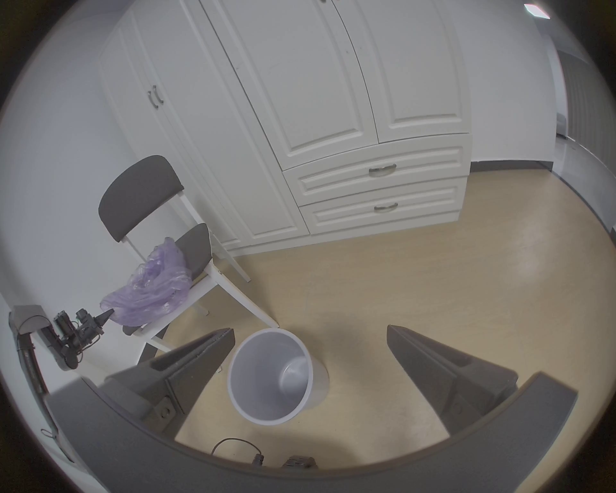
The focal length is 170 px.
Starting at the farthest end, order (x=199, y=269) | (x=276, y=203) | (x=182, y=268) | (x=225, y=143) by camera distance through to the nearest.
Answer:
(x=276, y=203)
(x=225, y=143)
(x=199, y=269)
(x=182, y=268)

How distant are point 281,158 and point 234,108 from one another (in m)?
0.275

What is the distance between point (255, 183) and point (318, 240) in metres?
0.451

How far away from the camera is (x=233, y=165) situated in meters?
0.661

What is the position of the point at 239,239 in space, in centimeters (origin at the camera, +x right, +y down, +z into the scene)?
(-43.0, -4.8, 100.0)

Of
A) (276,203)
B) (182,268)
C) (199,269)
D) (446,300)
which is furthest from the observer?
(276,203)

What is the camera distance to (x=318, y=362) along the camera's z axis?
16.42 inches

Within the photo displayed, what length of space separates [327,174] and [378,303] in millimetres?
543

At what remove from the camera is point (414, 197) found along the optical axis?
0.644m

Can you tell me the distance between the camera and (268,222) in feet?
2.866

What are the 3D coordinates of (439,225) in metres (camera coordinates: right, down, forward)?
(0.668, -0.108, 0.713)

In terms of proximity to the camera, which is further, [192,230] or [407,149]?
[192,230]

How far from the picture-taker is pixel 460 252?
0.570m

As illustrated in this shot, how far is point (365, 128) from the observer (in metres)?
0.497

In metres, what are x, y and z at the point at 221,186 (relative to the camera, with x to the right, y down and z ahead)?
(-0.432, -0.300, 0.744)

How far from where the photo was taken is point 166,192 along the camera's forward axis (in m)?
0.515

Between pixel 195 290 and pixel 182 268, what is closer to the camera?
pixel 182 268

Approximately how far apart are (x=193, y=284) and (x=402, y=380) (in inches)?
26.37

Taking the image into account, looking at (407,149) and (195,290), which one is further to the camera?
(407,149)

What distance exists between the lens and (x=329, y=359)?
498 millimetres

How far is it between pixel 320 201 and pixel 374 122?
1.271 feet

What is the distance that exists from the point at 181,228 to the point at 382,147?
4.752ft

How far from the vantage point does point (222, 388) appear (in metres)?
0.505
